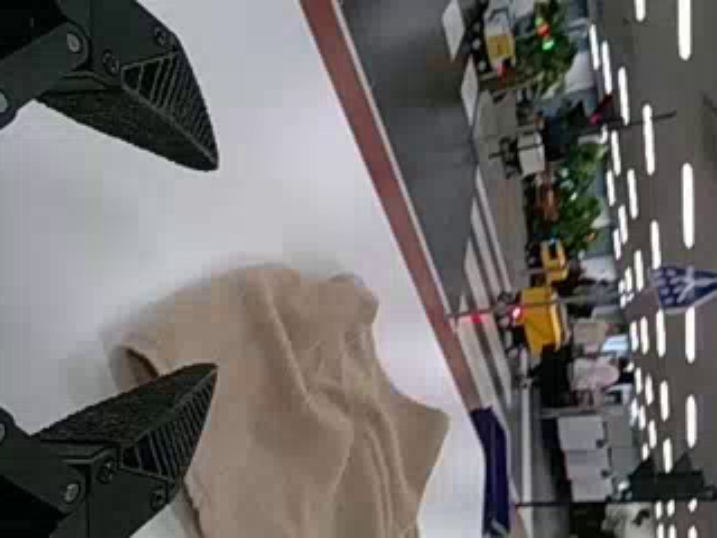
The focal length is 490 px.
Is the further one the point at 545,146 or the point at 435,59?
the point at 545,146

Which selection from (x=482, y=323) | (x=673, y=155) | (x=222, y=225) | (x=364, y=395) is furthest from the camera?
(x=673, y=155)

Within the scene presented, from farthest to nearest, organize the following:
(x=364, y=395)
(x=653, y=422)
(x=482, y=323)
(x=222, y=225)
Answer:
(x=653, y=422), (x=482, y=323), (x=364, y=395), (x=222, y=225)

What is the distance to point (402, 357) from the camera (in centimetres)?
63.8

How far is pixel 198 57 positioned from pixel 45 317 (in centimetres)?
22.0

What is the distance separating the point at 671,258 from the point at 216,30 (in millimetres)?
8118

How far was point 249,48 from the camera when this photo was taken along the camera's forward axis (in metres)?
0.429

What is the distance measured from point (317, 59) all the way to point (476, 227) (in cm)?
522.9

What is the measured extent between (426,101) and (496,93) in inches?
163.74

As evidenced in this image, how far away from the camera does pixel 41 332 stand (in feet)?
0.762

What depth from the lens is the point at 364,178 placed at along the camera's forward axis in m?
0.621

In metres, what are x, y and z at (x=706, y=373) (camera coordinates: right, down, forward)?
(4.663, 1.398, 6.084)

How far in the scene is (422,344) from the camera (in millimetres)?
721

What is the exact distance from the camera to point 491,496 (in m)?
2.143

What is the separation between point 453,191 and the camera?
4.845 metres

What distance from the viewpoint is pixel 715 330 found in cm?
558.8

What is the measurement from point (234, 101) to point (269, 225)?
0.334ft

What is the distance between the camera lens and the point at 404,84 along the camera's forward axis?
12.825 ft

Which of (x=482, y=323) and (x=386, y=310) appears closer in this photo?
(x=386, y=310)

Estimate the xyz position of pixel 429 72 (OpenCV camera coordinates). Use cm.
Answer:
(70.7, -195.2, 476.3)

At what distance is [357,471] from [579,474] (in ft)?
30.694

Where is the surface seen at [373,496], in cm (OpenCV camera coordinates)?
(1.3, 19.4, 41.4)

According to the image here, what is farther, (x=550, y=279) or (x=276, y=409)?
(x=550, y=279)
